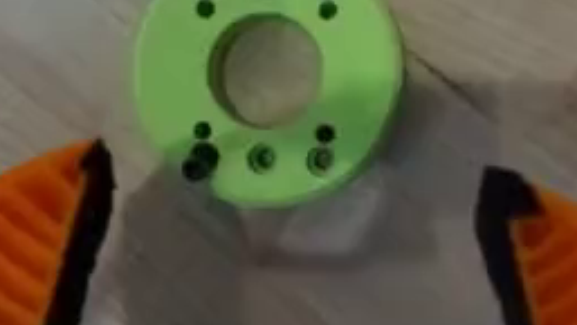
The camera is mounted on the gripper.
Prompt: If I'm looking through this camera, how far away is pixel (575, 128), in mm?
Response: 275 millimetres.

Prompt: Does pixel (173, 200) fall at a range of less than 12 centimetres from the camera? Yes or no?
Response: No.

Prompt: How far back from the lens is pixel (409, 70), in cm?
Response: 27.9 centimetres.

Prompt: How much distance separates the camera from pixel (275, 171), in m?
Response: 0.265 metres.

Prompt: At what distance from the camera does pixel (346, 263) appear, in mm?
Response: 282 millimetres.

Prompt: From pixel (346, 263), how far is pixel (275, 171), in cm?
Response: 4.4 centimetres.

